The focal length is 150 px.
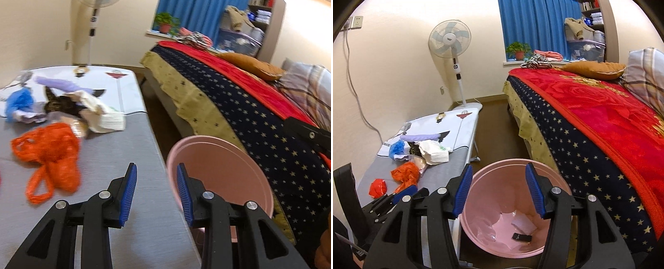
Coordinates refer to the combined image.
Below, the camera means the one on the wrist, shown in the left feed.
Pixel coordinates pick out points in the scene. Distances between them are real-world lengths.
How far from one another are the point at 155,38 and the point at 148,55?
51.3cm

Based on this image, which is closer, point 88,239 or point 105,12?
point 88,239

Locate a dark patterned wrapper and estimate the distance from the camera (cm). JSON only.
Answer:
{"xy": [62, 104], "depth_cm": 21.9}

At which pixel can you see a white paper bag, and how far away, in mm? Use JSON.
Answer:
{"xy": [103, 114], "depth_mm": 228}

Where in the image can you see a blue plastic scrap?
(18, 100)

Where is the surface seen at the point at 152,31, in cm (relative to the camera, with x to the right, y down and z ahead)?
(-12.9, -110.9, 132.5)

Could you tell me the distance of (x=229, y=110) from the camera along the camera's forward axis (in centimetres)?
39.6

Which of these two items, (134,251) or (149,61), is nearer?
(134,251)

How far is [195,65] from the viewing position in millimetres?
543

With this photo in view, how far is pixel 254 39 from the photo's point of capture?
5.647 ft

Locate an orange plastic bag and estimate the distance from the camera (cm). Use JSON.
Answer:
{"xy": [52, 156], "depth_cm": 15.0}

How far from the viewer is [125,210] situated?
2.83 inches

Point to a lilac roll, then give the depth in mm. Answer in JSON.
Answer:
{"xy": [57, 83], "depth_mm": 202}

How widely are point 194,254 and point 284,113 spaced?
1.139 ft

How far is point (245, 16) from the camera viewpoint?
65.05 inches

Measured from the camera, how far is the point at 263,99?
0.32 m

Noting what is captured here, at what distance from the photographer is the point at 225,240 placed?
0.152 feet

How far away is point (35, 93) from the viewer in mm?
281

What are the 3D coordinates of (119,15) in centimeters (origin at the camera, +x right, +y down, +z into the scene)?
(-42.3, -114.6, 104.1)

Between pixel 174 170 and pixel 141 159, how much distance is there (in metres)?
0.07

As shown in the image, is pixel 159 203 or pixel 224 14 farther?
pixel 224 14

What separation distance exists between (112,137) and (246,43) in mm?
2415
